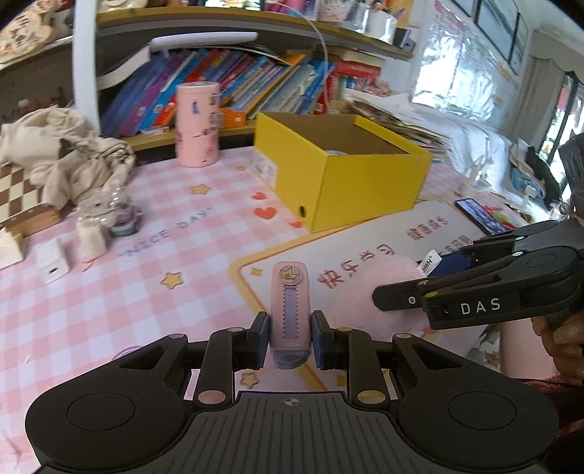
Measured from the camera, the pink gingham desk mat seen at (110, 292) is 10.2 inches away.
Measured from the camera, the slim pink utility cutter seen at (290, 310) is 6.0 inches away.
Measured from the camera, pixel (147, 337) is 9.1 inches away.
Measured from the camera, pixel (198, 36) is 14.7 inches away.
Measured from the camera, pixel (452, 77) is 51.6 inches away.
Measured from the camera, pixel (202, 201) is 16.2 inches away.
